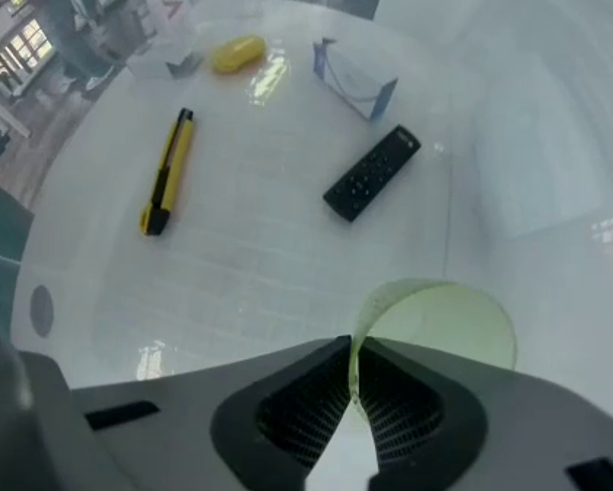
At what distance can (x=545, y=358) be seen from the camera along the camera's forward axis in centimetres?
20.5

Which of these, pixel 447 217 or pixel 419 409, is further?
pixel 447 217

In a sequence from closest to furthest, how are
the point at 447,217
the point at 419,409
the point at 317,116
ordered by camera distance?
the point at 419,409 < the point at 447,217 < the point at 317,116

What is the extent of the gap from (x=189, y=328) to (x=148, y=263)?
0.092 metres

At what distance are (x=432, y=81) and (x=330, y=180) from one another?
0.289 m

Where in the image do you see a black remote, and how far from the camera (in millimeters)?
(374,173), 250 millimeters

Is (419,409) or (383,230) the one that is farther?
(383,230)

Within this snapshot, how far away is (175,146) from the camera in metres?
0.266

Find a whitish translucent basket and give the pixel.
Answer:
[556,176]

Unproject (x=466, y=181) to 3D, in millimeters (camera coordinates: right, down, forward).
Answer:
(223, -91, 253)

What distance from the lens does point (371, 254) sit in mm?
238

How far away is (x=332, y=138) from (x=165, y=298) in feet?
0.920

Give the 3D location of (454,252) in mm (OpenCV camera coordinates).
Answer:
(183, 10, 235)

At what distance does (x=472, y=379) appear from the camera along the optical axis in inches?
2.17

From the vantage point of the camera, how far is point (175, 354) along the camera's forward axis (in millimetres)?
224

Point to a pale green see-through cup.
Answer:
[447,322]

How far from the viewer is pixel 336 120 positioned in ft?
0.914

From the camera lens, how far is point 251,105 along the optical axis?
290 millimetres

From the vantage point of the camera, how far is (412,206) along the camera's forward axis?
0.250 meters

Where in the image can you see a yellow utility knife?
[170,173]

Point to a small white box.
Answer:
[355, 79]

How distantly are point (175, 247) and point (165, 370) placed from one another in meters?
0.139
